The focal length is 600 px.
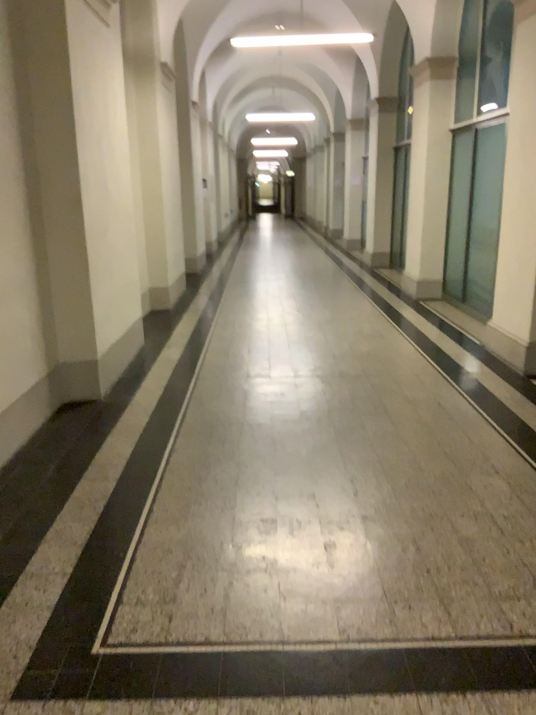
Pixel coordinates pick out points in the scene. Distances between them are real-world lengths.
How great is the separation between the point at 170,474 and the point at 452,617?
1660 millimetres

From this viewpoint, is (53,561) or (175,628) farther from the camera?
(53,561)

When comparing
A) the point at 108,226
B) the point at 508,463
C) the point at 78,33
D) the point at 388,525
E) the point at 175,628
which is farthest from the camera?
the point at 108,226

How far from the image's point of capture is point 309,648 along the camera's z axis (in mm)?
2004

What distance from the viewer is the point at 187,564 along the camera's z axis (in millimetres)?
2473

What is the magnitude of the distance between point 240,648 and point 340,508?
3.35 ft

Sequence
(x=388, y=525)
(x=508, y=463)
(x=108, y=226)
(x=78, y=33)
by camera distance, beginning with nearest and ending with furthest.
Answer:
(x=388, y=525)
(x=508, y=463)
(x=78, y=33)
(x=108, y=226)

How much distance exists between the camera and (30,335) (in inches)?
146

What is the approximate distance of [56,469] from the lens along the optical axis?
3354 mm

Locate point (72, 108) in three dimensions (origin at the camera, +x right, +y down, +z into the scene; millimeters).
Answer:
(-1304, -1615, 4008)

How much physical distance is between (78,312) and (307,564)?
2.63 m

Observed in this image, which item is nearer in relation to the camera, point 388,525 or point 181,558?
point 181,558

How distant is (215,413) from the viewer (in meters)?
4.13

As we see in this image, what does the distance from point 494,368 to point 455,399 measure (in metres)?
0.78

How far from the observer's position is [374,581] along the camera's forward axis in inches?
92.5

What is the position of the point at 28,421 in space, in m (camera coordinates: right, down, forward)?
(-1.47, 0.44, 3.68)

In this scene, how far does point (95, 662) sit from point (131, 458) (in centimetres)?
156

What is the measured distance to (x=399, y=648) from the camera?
2.00m

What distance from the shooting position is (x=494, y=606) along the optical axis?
2199mm

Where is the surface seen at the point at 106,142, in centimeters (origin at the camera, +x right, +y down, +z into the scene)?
(-125, -161, 464)

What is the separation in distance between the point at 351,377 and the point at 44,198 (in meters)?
2.62

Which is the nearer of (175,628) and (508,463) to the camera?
(175,628)

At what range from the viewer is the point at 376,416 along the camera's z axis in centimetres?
403
